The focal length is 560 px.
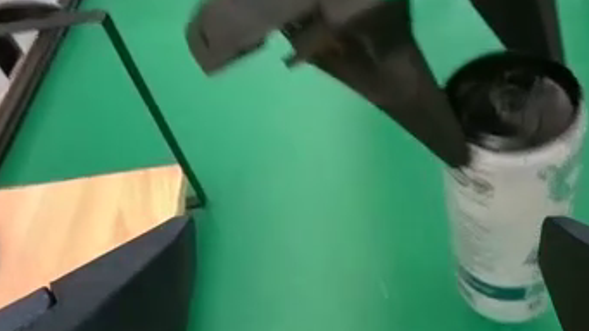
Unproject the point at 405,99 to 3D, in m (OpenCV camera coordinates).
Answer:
(0.040, -0.024, 0.202)

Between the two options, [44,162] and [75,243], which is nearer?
[75,243]

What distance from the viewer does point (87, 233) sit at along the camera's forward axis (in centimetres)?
39.6

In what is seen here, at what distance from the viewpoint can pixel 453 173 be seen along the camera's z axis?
0.23m

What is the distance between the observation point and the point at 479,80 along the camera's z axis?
0.23 m

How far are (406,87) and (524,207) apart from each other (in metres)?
0.07

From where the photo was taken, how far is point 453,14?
549mm

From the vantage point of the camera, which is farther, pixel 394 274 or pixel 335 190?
pixel 335 190

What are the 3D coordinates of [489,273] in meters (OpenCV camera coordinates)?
(0.092, 0.051, 0.262)

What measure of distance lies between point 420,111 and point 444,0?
0.41 metres

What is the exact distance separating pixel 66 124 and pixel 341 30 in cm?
45.7

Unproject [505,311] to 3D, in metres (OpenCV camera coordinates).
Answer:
(0.109, 0.075, 0.286)

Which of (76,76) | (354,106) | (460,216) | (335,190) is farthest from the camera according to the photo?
(76,76)

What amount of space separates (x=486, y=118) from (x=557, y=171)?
0.03m

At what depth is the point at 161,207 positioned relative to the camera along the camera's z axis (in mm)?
399

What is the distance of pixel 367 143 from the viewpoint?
461mm

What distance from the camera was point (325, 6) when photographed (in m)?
0.17

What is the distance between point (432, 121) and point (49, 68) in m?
0.55

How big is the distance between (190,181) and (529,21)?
11.37 inches

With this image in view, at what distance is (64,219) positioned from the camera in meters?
0.41

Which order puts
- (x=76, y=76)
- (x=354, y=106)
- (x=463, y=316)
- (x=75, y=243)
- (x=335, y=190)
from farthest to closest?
(x=76, y=76)
(x=354, y=106)
(x=335, y=190)
(x=75, y=243)
(x=463, y=316)

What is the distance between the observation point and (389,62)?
0.19 metres

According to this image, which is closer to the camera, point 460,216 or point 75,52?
point 460,216
